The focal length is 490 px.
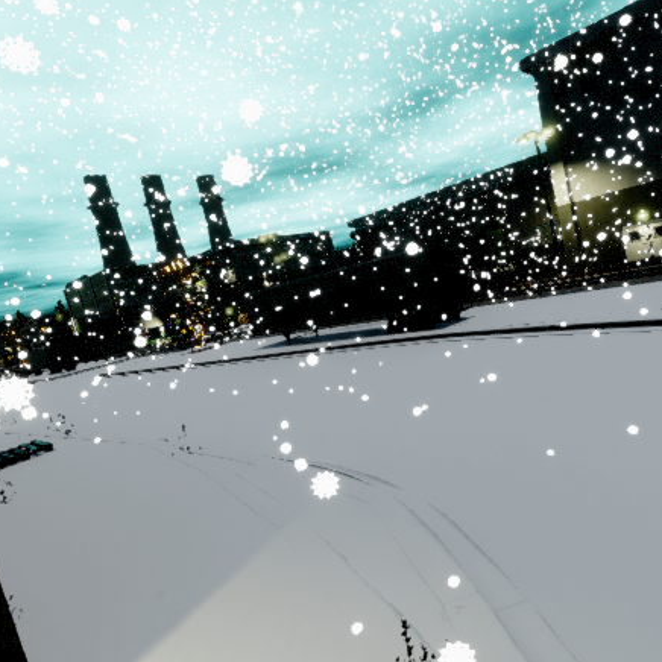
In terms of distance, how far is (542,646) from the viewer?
11.4 ft

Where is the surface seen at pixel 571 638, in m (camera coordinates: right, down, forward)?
(1.86, 2.37, 3.54)

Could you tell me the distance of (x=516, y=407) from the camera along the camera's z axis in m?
9.06

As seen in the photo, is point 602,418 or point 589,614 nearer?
point 589,614

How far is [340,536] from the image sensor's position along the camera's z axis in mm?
5511

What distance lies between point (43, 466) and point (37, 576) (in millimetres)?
7472

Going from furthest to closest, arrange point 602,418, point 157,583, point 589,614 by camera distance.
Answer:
point 602,418, point 157,583, point 589,614

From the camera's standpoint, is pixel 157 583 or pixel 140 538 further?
pixel 140 538

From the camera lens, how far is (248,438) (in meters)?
12.0

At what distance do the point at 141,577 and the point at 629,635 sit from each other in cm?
508

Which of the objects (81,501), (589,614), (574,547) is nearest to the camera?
(589,614)

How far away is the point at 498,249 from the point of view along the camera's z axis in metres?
32.5

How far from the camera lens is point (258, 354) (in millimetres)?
28503

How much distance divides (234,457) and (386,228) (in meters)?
53.5

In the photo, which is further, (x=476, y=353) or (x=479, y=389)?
(x=476, y=353)

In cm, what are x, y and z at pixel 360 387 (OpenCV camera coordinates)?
(95, 170, 1440)

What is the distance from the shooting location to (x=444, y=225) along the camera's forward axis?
44.6 meters

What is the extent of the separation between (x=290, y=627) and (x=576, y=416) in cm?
588

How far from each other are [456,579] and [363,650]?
1.15m

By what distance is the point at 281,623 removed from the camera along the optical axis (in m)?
4.32

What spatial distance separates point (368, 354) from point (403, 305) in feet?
10.5

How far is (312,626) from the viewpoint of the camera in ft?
13.6

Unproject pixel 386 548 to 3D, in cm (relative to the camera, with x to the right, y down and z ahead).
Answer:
(60, 227, 501)
